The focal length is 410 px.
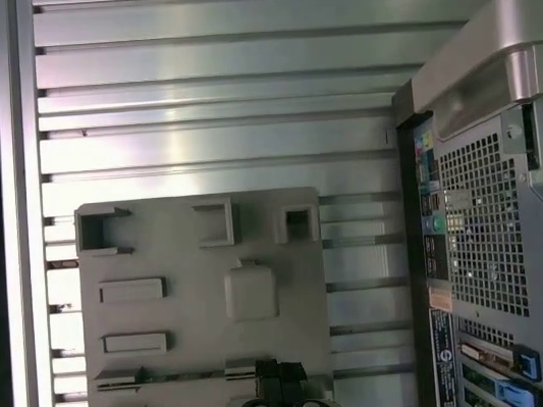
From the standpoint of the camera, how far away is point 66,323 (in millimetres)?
349

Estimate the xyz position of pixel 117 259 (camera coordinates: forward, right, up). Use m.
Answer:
(0.350, -0.137, -0.050)

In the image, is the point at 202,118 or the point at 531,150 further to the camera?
the point at 202,118

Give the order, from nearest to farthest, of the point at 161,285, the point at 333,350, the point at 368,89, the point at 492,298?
the point at 492,298 → the point at 161,285 → the point at 333,350 → the point at 368,89

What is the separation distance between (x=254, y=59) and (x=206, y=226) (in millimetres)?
162

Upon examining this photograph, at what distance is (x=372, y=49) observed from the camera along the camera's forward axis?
390mm

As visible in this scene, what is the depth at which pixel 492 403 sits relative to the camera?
0.28m

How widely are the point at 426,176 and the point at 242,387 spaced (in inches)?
9.42

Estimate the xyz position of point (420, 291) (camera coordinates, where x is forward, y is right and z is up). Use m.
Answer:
(0.354, 0.130, -0.077)

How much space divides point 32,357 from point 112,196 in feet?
0.54

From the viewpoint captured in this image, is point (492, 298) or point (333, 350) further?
point (333, 350)

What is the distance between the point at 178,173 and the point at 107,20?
159 millimetres

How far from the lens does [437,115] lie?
32.3 cm

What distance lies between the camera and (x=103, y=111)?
14.54 inches

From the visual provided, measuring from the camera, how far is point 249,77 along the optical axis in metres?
0.38

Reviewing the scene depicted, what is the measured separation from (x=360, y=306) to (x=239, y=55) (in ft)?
0.84

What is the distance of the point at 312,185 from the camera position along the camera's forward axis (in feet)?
1.23

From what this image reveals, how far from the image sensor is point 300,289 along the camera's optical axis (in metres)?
0.36

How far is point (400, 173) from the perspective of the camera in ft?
1.19

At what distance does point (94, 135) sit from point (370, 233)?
0.27 meters

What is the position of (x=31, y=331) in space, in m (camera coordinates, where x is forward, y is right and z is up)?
(0.349, -0.219, -0.116)

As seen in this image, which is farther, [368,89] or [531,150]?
[368,89]

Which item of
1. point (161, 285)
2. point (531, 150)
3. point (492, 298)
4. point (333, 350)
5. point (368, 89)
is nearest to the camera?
point (531, 150)
